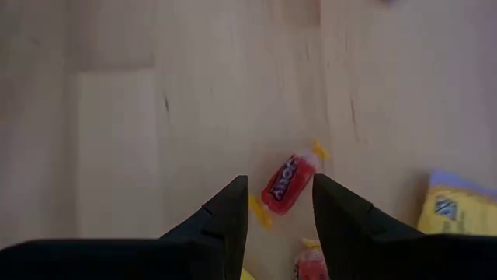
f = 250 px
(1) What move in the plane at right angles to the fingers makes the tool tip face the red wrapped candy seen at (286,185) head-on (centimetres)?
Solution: 0.7 cm to the right and 0.9 cm down
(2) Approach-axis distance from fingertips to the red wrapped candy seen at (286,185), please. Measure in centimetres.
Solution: 1.4 cm
